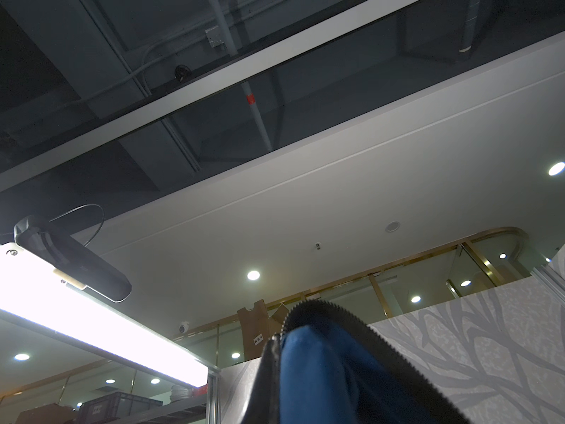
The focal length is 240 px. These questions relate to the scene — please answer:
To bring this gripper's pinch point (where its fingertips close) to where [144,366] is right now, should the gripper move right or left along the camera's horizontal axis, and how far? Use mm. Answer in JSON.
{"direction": "left", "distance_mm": 298}

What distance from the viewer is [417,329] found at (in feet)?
2.287

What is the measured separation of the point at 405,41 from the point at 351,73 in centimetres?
51.4

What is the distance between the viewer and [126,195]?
190.4 cm

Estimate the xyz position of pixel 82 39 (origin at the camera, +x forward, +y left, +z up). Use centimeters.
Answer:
(132.7, 111.7, 90.7)

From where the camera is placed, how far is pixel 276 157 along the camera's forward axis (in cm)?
157.8

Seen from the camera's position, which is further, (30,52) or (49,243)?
(30,52)

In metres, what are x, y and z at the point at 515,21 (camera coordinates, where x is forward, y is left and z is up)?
(1.888, -1.814, 1.388)

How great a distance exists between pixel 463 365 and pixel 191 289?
2239mm

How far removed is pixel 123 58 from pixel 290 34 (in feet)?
3.555

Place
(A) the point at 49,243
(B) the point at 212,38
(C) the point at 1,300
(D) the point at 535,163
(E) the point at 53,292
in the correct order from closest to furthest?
(A) the point at 49,243, (C) the point at 1,300, (E) the point at 53,292, (B) the point at 212,38, (D) the point at 535,163

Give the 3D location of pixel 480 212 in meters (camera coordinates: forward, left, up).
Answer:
(2.313, -1.904, -0.002)

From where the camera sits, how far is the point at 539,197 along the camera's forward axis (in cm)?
230.0

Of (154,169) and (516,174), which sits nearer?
(154,169)

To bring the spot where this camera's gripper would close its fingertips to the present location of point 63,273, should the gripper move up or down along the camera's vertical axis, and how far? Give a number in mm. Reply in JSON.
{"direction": "down", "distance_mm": 26}

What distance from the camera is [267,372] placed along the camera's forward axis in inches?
2.94

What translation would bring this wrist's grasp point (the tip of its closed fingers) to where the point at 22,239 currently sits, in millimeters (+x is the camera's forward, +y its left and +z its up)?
(190, 313, 20)

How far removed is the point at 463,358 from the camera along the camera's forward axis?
628 mm

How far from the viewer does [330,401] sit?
6.5cm

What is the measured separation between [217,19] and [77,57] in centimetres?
87.0

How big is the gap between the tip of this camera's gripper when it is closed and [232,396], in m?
0.818

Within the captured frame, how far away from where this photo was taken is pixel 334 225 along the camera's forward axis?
2.101 meters

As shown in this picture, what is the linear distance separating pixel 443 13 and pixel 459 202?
1538 millimetres

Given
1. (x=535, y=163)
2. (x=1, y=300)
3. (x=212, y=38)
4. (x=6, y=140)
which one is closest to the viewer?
(x=1, y=300)

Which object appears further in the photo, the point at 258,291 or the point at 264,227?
the point at 258,291

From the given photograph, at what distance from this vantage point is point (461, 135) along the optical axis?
1.703 m

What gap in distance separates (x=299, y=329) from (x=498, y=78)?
6.837ft
